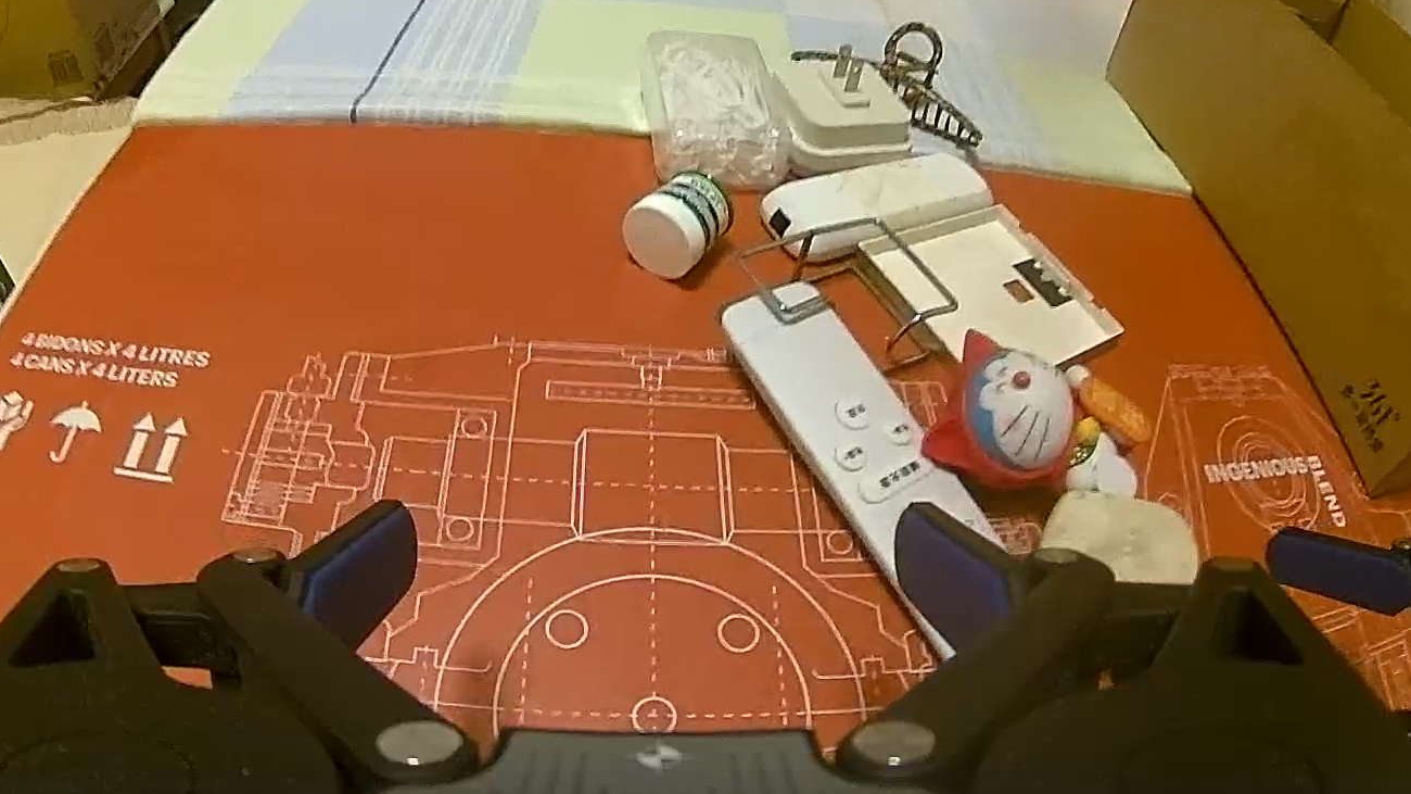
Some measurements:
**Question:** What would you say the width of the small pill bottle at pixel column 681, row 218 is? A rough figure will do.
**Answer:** 1in

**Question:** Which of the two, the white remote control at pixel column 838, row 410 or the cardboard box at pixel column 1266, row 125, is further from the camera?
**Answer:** The cardboard box

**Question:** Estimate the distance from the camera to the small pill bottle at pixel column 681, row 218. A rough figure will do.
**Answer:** 11in

